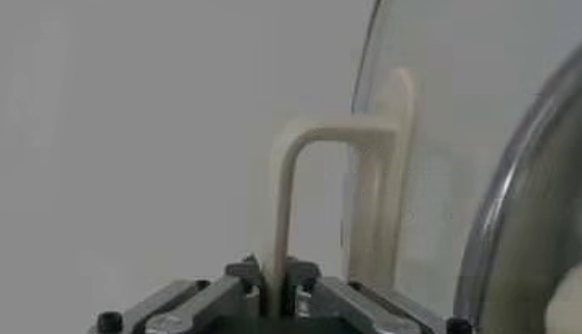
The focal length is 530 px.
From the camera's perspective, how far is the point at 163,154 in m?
0.487

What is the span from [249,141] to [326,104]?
79 mm

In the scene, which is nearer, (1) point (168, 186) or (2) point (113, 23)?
(2) point (113, 23)

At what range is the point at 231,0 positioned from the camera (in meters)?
0.464

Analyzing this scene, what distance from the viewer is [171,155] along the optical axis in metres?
0.488

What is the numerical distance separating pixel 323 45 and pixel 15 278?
1.213 ft

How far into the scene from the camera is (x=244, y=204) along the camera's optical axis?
0.503 meters

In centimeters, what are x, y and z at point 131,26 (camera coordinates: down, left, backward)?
(-12.6, 14.4, -46.2)

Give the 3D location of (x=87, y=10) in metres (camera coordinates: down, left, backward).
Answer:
(-0.140, 0.183, -0.456)

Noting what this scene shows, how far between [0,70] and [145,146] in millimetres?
150

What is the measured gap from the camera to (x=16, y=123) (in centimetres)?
47.2

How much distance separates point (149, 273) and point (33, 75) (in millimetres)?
216

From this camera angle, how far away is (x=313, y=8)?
0.473 meters

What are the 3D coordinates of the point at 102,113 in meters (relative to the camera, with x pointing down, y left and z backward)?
(-0.049, 0.175, -0.476)

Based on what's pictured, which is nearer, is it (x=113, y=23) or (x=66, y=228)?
(x=113, y=23)

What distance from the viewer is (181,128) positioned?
48.3cm

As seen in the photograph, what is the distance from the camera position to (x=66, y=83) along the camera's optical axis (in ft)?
1.535

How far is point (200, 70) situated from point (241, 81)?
3.8 centimetres

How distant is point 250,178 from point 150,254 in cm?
12.2

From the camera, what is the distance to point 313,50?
1.574 ft
